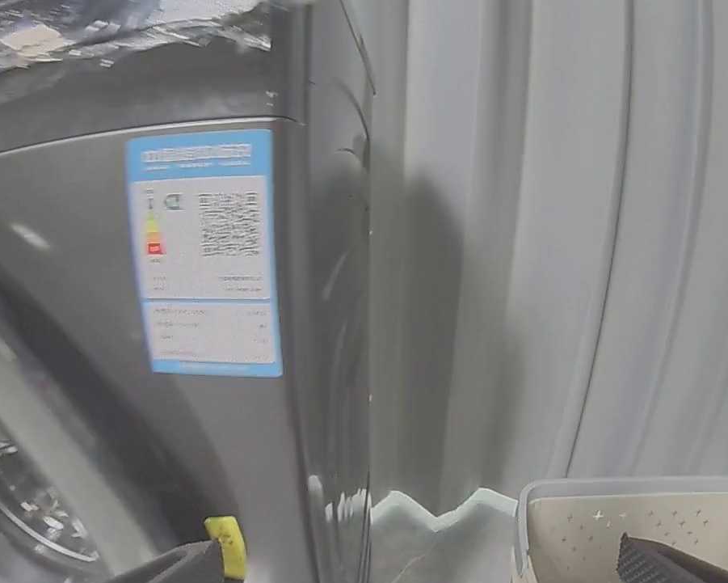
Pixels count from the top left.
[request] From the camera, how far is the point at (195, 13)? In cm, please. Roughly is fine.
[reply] The distance from the camera to the point at (195, 13) is 15 cm.
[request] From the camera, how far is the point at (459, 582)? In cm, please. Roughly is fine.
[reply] The distance from the camera to the point at (459, 582) is 67 cm.
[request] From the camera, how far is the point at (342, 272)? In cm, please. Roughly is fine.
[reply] The distance from the camera to the point at (342, 272) is 32 cm.
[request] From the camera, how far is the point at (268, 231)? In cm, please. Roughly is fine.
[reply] The distance from the camera to the point at (268, 231) is 18 cm.
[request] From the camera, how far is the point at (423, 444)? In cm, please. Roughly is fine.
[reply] The distance from the camera to the point at (423, 444) is 82 cm.
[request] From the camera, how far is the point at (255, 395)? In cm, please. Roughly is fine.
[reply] The distance from the camera to the point at (255, 395) is 20 cm.
